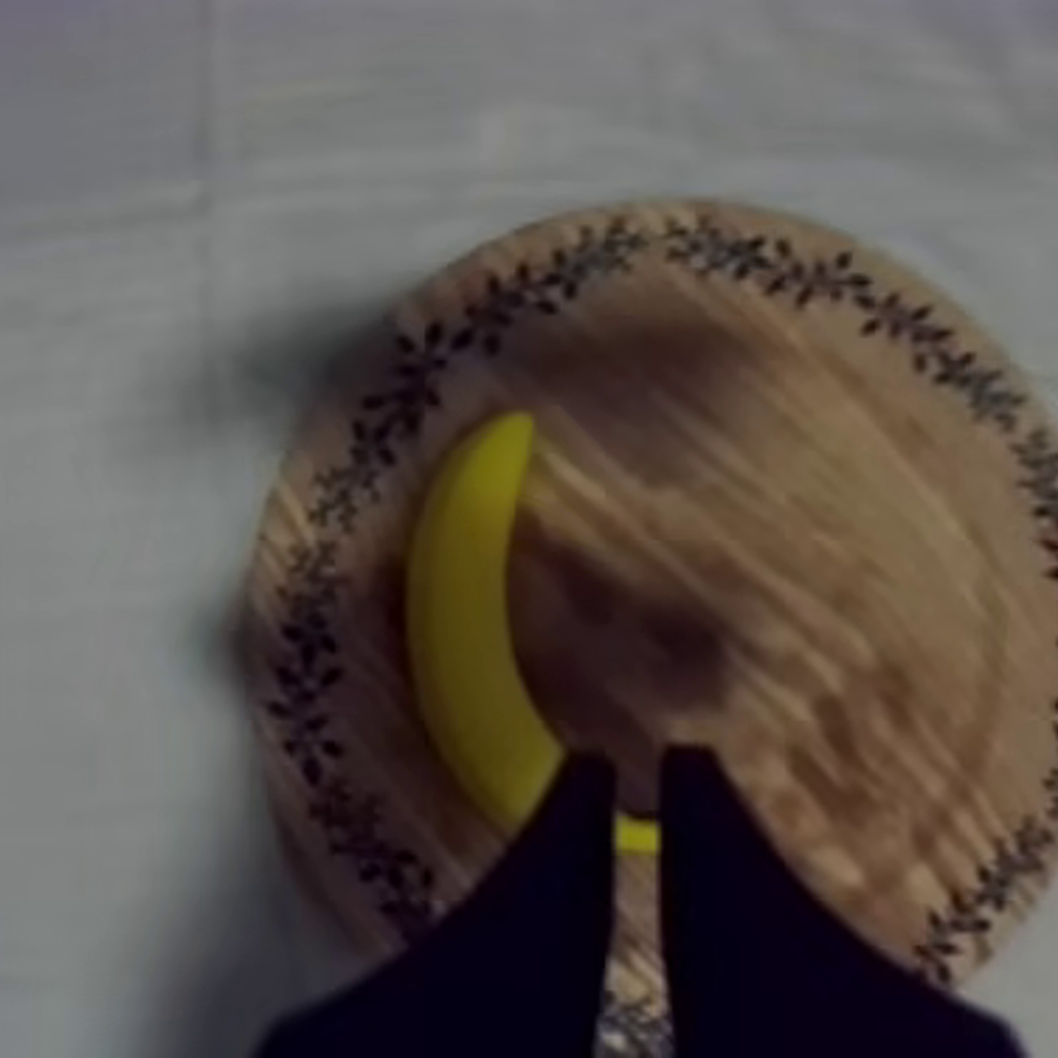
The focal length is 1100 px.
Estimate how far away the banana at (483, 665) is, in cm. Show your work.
Physical size ≈ 11.6 cm
Edges: (462, 444), (498, 822)
Size in pixels = √((498 − 462)² + (822 − 444)²) = 380 px
Distance = focal length × physical size / size in pixels = 1100 × 11.6 / 380 = 33.6 cm
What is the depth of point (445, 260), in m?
0.352
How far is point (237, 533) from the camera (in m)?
0.327
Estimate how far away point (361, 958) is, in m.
0.323
